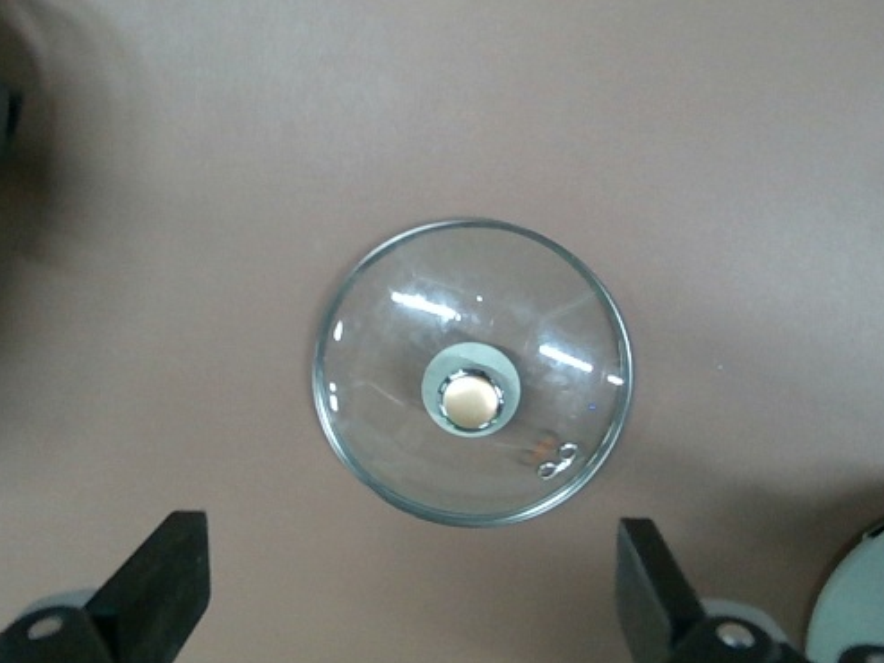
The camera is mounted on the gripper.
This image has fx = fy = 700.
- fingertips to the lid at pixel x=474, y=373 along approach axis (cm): 31
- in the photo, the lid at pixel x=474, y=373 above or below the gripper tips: above
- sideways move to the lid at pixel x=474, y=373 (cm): 2 to the right
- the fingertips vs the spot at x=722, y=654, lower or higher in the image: higher
